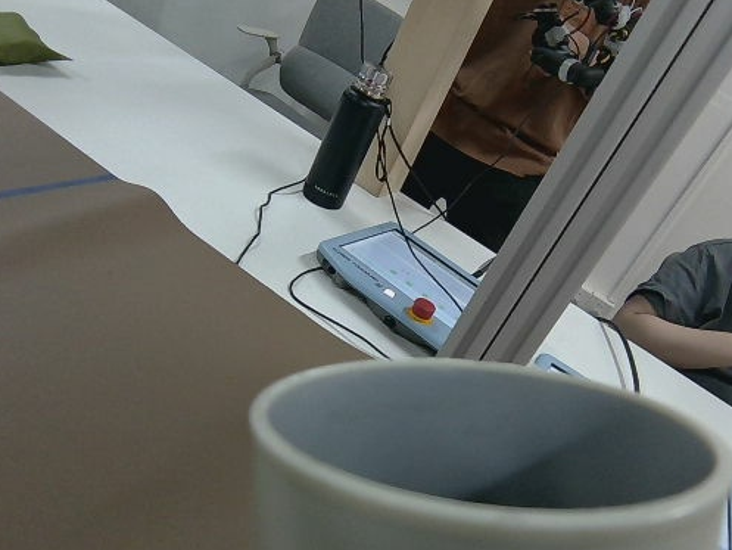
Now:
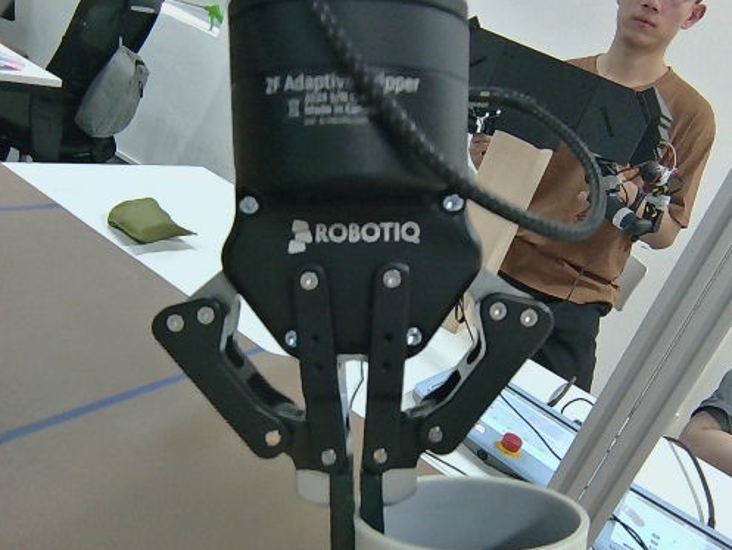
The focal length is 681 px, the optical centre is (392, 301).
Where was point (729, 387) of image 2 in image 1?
[669, 270]
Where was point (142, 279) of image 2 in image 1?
out of view
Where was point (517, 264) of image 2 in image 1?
[455, 130]
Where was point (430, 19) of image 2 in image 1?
out of view
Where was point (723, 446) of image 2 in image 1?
[656, 330]
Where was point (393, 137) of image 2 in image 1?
out of view
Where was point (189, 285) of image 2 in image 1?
[52, 114]
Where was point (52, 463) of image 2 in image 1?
out of view
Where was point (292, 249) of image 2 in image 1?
out of view
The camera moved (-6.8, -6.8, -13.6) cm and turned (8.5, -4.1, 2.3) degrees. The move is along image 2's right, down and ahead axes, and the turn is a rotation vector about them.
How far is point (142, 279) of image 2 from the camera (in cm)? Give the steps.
Same point in image 1: out of view, so can't triangulate
Depth by eye ≈ 88.1 cm
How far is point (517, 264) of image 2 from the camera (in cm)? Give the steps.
Same point in image 1: (455, 130)
Lens distortion: small
Without the rotation = (455, 130) rotated by (-8.5, 4.1, -2.3) degrees = (498, 230)
Disparity in y = 230 − 264 = -34 px
Pixels from centre = 230 − 301 = -71 px
Depth = (focal length × move down − pixels from centre × move ahead) / disparity = (681 × (-6.8) − (-71) × (-13.6)) / (-34) = (-4630.8 − 965.6) / (-34) = -5596.4 / (-34) = 164.6 cm
